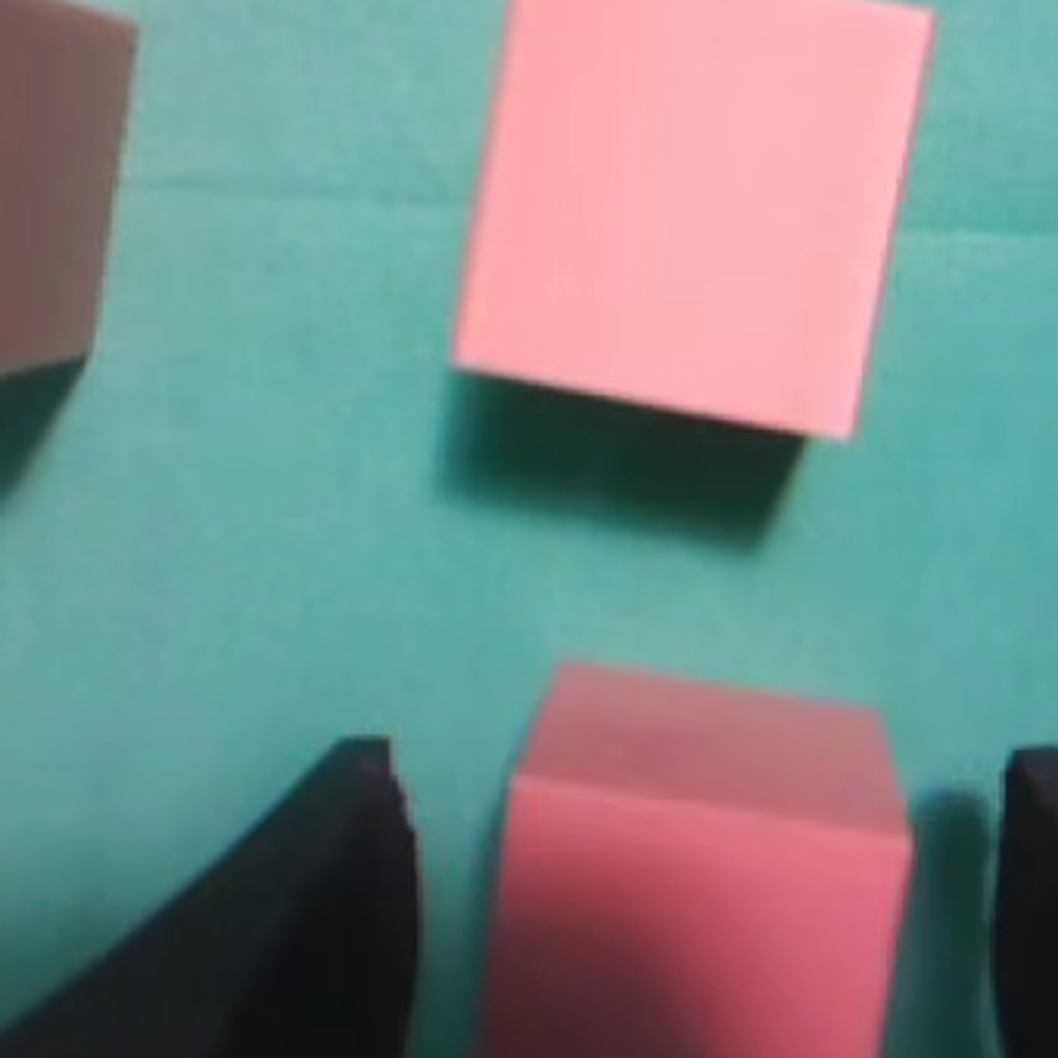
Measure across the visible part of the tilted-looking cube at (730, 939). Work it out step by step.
True size ≈ 3.0 cm
Edge pixels: (498, 902), (891, 965)
Size in pixels = sqrt((891 - 498)^2 + (965 - 902)^2) = 398 px
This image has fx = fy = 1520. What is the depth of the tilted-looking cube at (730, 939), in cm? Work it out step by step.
Depth = focal length * true size / size in pixels = 1520 * 3.0 / 398 = 11.5 cm
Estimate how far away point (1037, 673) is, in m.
0.144
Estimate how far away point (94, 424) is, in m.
0.142
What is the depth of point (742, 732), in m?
0.131
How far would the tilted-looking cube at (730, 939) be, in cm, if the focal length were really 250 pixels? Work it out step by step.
Depth = focal length * true size / size in pixels = 250 * 3.0 / 398 = 1.9 cm
